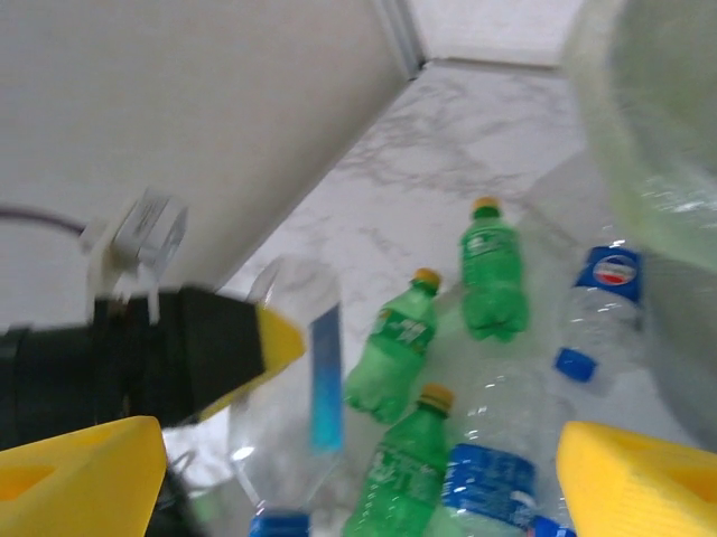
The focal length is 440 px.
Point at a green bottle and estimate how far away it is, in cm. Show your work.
Location: (404, 480)
Edge pixels: (374, 453), (441, 481)
Apparent size = √((441 - 374)² + (481 - 453)²) = 73 px
Real size ≈ 5.7 cm
Distance from the camera = focal length · real size / apparent size = 440 · 5.7 / 73 = 34.4 cm
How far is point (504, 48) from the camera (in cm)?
67.4
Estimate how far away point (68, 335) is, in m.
0.200
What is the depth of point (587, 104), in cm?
17.1
